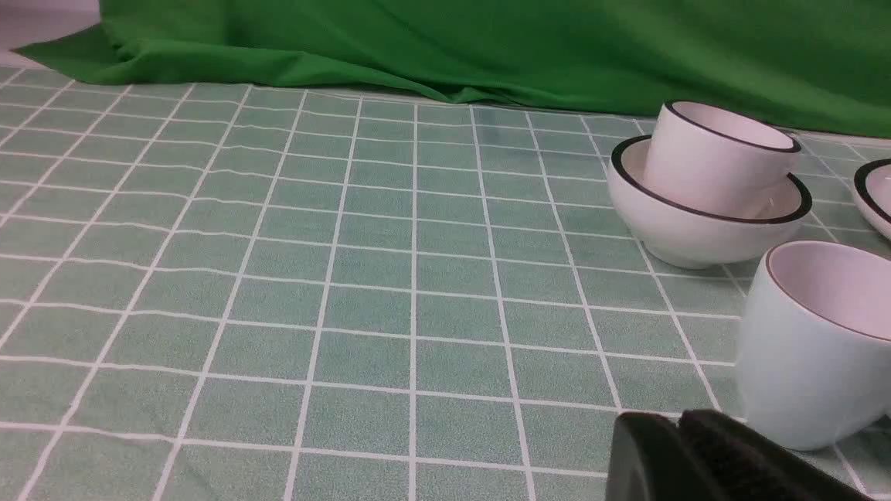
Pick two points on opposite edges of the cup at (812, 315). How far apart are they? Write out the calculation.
Real size ~ 9.1 cm
Edge pixels: (812, 241), (812, 449)
Apparent size = 449 - 241 = 208 px
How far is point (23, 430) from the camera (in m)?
0.280
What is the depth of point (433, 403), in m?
0.313
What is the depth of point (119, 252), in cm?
38.5
